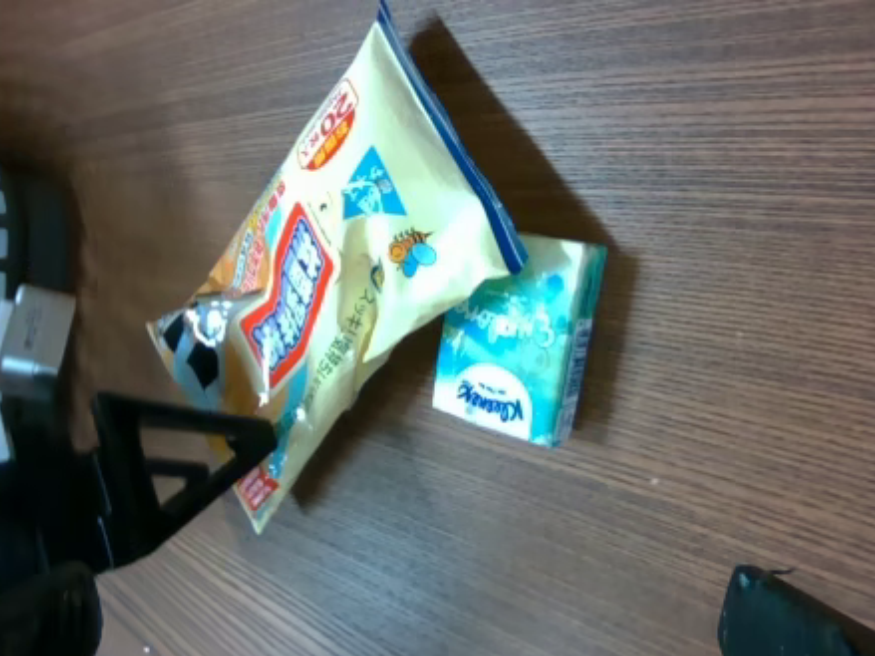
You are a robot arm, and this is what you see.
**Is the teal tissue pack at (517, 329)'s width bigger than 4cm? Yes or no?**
Yes.

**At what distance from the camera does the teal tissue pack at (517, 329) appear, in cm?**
23.4cm.

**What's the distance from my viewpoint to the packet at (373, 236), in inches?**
9.7in.

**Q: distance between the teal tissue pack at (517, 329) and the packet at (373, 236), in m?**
0.065m.

